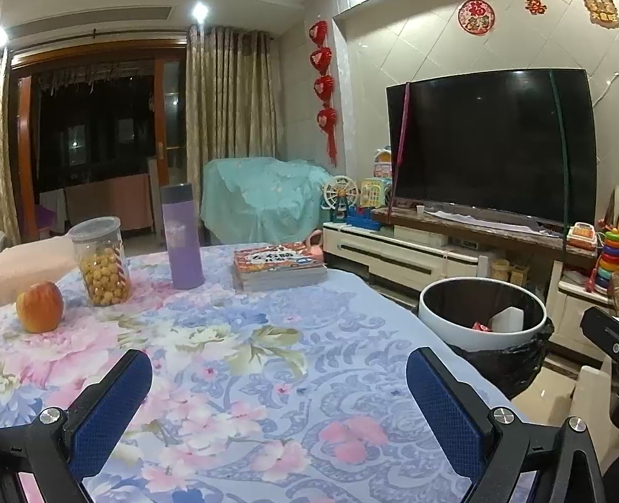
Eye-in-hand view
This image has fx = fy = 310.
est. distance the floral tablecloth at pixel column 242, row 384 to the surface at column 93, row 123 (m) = 3.70
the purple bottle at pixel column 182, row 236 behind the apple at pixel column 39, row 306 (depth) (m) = 0.18
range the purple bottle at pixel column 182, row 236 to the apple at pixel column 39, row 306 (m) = 0.28
